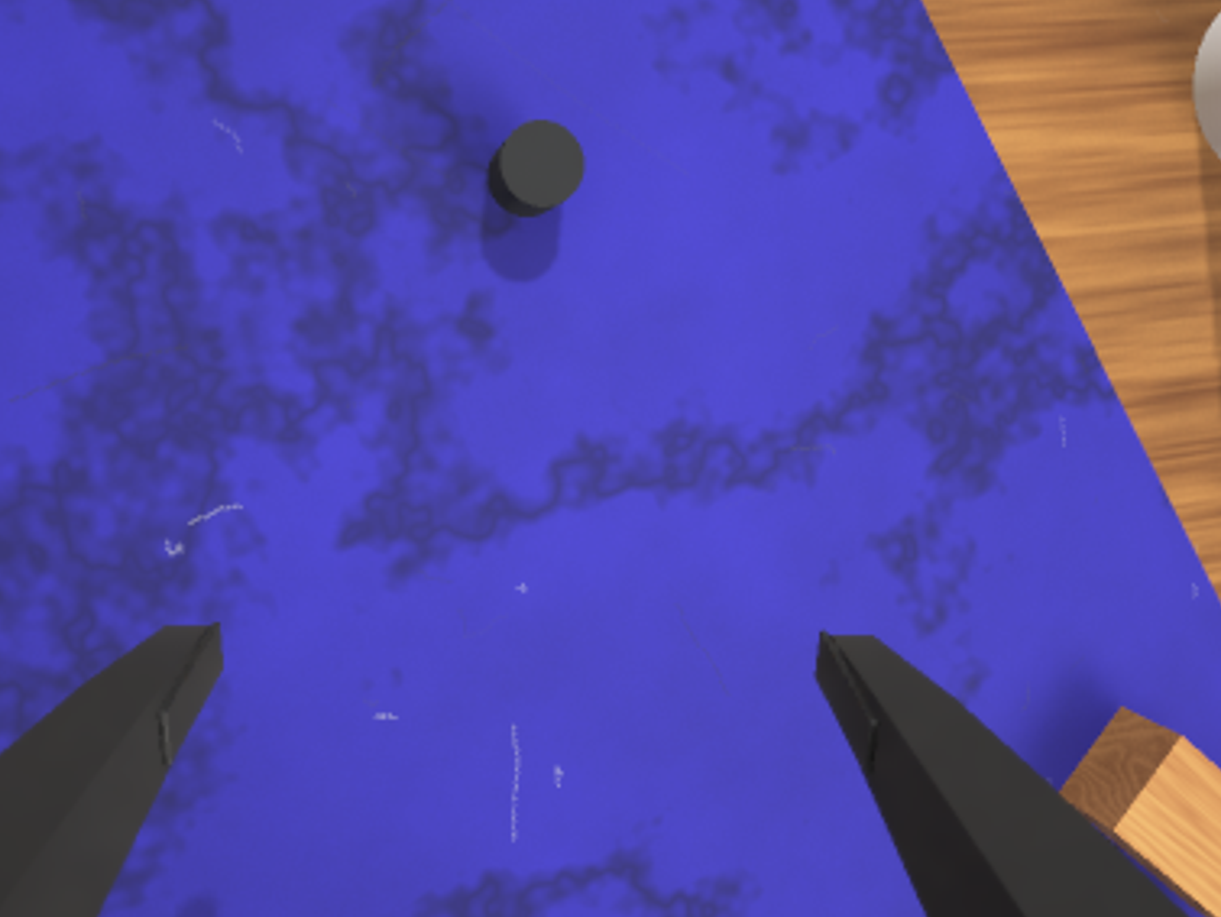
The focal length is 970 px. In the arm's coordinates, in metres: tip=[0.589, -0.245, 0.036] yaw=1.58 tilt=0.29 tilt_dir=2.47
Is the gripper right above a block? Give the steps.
Block: at (1190, 827)
Spot straight below the gripper: (439, 502)
Gap right in the image ≈ 0.171 m
Gap up in the image ≈ -0.075 m
Image right, in the arm's axes = (cos(yaw), sin(yaw)) = (cos(1.58), sin(1.58)) = (-0.009, 1.000)
Image up, in the arm's axes = (-sin(yaw), cos(yaw)) = (-1.000, -0.009)
Move = gap right · image right + gap up · image up = 0.171 · (-0.009, 1.000) + (-0.075) · (-1.000, -0.009) = (0.073, 0.172) m
Target = tip + move = (0.589, -0.245) + (0.073, 0.172) = (0.662, -0.073) m
Distance to move = √(0.073² + 0.172²) = 0.187 m
Lined up (within 0.02 m)? 0.187 ≥ 0.02, so no
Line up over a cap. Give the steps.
Cap: at (536, 170)
Spot straight below the gripper: (439, 502)
Gap right in the image ≈ 0.017 m
Gap up in the image ≈ 0.067 m
Image right, in the arm's axes = (cos(yaw), sin(yaw)) = (cos(1.58), sin(1.58)) = (-0.009, 1.000)
Image up, in the arm's axes = (-sin(yaw), cos(yaw)) = (-1.000, -0.009)
Move = gap right · image right + gap up · image up = 0.017 · (-0.009, 1.000) + 0.067 · (-1.000, -0.009) = (-0.067, 0.016) m
Target = tip + move = (0.589, -0.245) + (-0.067, 0.016) = (0.522, -0.229) m
Distance to move = √((-0.067)² + 0.016²) = 0.069 m
Lined up before the move (within 0.02 m)? 0.069 ≥ 0.02, so no
